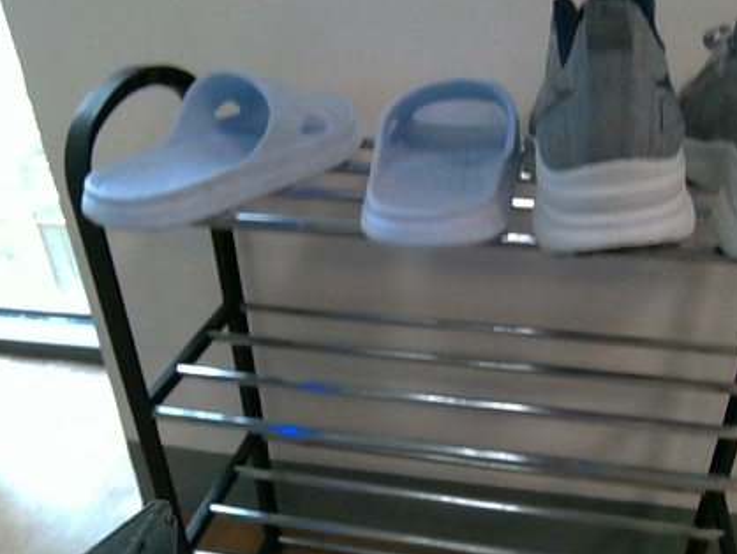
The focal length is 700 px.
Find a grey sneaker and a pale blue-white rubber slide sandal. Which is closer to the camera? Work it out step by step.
Grey sneaker: pixel (607, 122), depth ≈ 33.2 cm
Pale blue-white rubber slide sandal: pixel (223, 143), depth ≈ 44.9 cm
Depths: 33.2 < 44.9
Closer: grey sneaker
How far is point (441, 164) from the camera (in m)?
0.417
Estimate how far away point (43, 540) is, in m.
1.103
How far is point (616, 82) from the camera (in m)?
0.329
